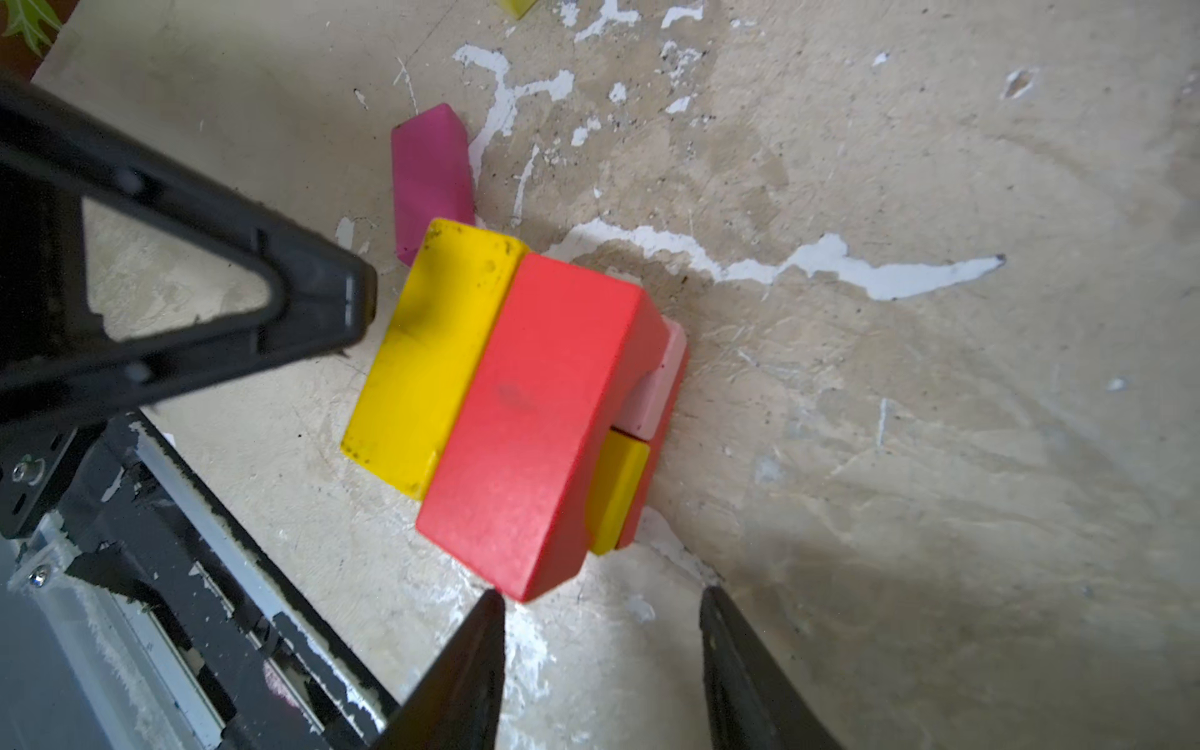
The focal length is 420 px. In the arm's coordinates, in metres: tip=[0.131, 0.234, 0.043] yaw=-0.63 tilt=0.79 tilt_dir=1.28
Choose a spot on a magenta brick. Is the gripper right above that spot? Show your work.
Magenta brick: at (432, 175)
Where the gripper would land: (633, 584)
Offset right in the image ≈ -0.074 m
Offset up in the image ≈ 0.140 m
Image right, in the arm's axes = (cos(yaw), sin(yaw)) = (cos(-0.63), sin(-0.63)) = (0.808, -0.589)
Image up, in the arm's axes = (-sin(yaw), cos(yaw)) = (0.589, 0.808)
Move = offset right · image right + offset up · image up = -0.074 · (0.808, -0.589) + 0.140 · (0.589, 0.808) = (0.023, 0.157) m
Target = tip + move = (0.131, 0.234) + (0.023, 0.157) = (0.154, 0.391) m
Length of the move = √(0.023² + 0.157²) = 0.159 m
Lined up (within 0.02 m)? 0.159 ≥ 0.02, so no
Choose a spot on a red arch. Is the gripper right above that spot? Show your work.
Red arch: at (539, 416)
Where the gripper would land: (633, 584)
Offset right in the image ≈ -0.003 m
Offset up in the image ≈ 0.038 m
Image right, in the arm's axes = (cos(yaw), sin(yaw)) = (cos(-0.63), sin(-0.63)) = (0.808, -0.589)
Image up, in the arm's axes = (-sin(yaw), cos(yaw)) = (0.589, 0.808)
Move = offset right · image right + offset up · image up = -0.003 · (0.808, -0.589) + 0.038 · (0.589, 0.808) = (0.020, 0.032) m
Target = tip + move = (0.131, 0.234) + (0.020, 0.032) = (0.151, 0.266) m
Length of the move = √(0.020² + 0.032²) = 0.038 m
Lined up (within 0.02 m)? 0.038 ≥ 0.02, so no
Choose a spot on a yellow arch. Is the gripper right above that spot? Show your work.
Yellow arch: at (429, 362)
Where the gripper would land: (633, 584)
Offset right in the image ≈ -0.031 m
Offset up in the image ≈ 0.051 m
Image right, in the arm's axes = (cos(yaw), sin(yaw)) = (cos(-0.63), sin(-0.63)) = (0.808, -0.589)
Image up, in the arm's axes = (-sin(yaw), cos(yaw)) = (0.589, 0.808)
Move = offset right · image right + offset up · image up = -0.031 · (0.808, -0.589) + 0.051 · (0.589, 0.808) = (0.005, 0.059) m
Target = tip + move = (0.131, 0.234) + (0.005, 0.059) = (0.136, 0.293) m
Length of the move = √(0.005² + 0.059²) = 0.059 m
Lined up (within 0.02 m)? 0.059 ≥ 0.02, so no
